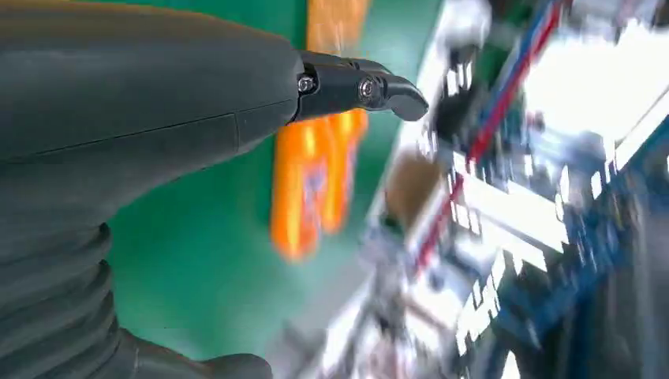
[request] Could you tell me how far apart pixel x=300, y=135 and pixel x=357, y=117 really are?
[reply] It's about 10.3 cm.
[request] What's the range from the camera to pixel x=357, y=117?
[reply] Around 47.1 cm.
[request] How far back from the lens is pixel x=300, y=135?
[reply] Depth: 40.7 cm.
